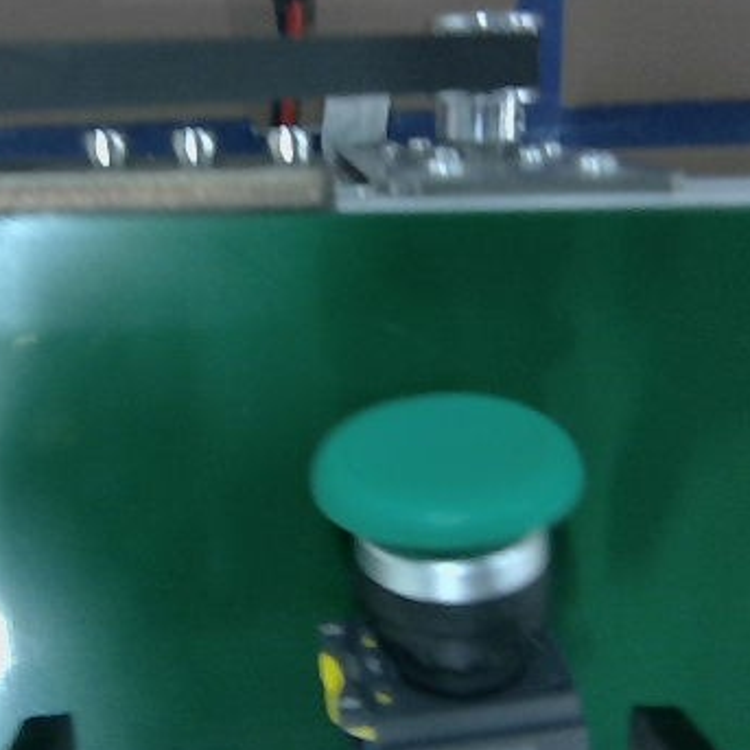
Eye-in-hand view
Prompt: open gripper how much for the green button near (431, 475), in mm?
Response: 27mm.

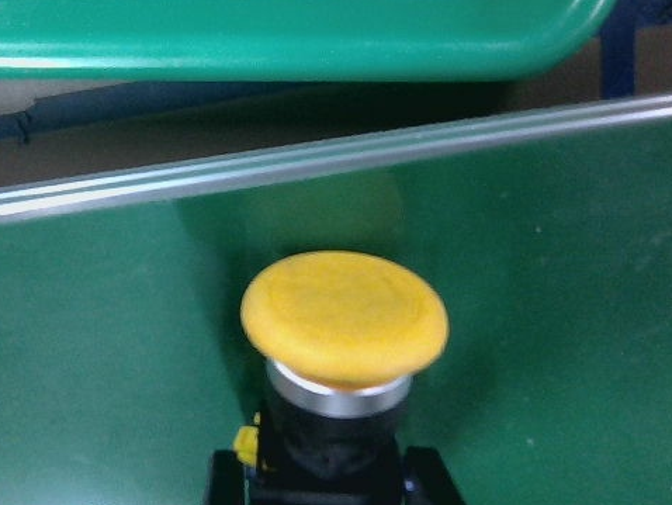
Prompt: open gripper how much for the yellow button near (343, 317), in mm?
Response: 40mm.

